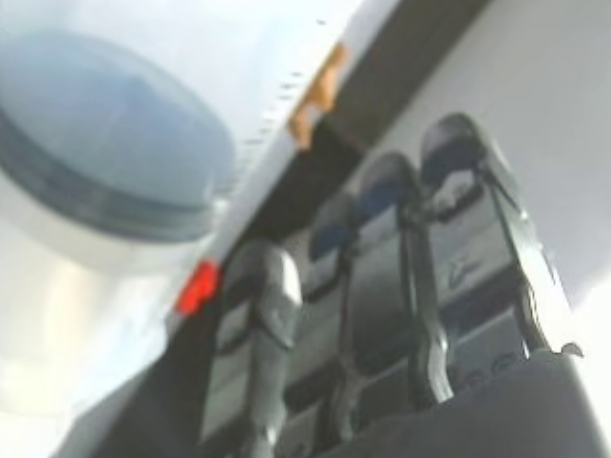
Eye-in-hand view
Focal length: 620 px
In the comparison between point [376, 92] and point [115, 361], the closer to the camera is point [115, 361].
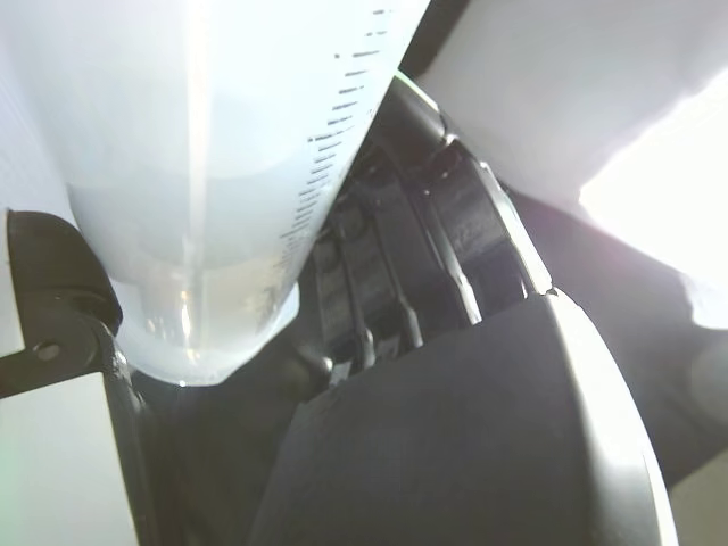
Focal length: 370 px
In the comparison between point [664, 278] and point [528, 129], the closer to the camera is point [528, 129].
